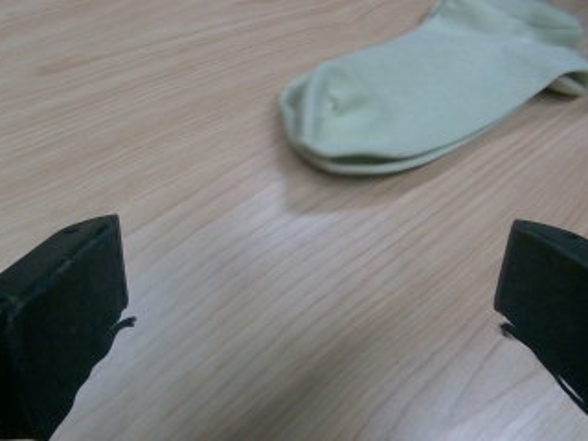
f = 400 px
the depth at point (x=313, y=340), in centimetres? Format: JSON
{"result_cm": 13.9}
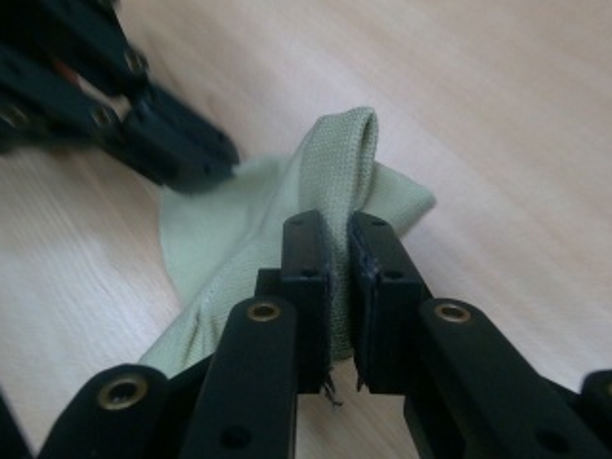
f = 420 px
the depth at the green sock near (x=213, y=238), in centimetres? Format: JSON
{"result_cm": 14.7}
